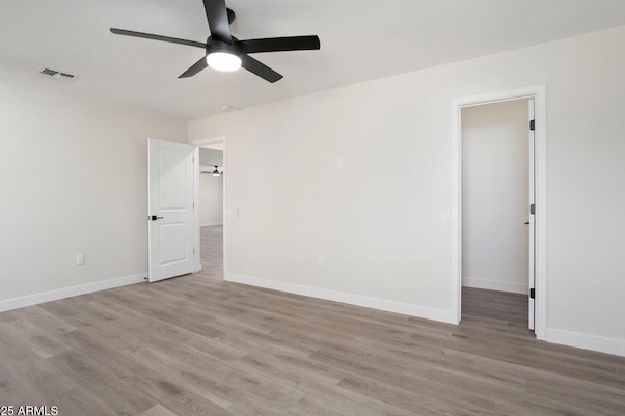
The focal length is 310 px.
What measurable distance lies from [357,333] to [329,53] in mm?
2636

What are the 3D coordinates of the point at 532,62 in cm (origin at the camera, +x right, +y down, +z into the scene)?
(197, -130, 278)

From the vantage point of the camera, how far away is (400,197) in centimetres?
343

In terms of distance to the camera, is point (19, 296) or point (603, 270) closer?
point (603, 270)

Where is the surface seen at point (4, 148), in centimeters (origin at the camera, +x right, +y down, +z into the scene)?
(-350, -67, 362)

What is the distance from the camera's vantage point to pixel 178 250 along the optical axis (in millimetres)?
5149

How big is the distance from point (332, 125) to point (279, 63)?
104cm

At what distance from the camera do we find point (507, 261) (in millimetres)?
4270

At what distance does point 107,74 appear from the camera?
3.43 metres

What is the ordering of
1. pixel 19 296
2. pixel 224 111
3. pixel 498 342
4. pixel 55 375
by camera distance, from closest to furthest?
pixel 55 375, pixel 498 342, pixel 19 296, pixel 224 111

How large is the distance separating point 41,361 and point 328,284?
277 cm

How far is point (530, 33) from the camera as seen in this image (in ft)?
8.38

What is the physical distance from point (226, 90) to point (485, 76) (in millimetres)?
2911

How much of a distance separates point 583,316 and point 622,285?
1.24 feet

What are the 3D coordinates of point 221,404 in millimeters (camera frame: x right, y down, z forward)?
(-559, 1209, 1936)

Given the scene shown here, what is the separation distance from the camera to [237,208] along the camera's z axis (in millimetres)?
4856

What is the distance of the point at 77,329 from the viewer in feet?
10.1

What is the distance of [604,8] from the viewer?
2.21 metres

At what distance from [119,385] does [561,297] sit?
354 centimetres

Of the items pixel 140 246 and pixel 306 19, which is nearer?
pixel 306 19

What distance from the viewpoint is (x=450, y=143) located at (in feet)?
10.3

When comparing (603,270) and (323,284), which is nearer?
(603,270)

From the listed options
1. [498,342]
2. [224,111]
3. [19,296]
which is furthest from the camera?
[224,111]
